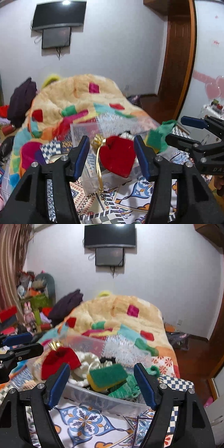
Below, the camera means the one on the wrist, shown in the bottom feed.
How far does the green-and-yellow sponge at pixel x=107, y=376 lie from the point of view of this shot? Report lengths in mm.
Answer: Its depth is about 166 mm.
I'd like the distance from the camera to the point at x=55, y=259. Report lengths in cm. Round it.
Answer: Its depth is about 127 cm.
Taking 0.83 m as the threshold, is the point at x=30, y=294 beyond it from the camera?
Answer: yes
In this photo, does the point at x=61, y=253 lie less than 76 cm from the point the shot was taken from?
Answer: no
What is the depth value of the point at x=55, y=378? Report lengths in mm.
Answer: It's roughly 79 mm from the lens.
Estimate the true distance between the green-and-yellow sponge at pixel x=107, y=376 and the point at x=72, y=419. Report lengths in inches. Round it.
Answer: About 5 in.
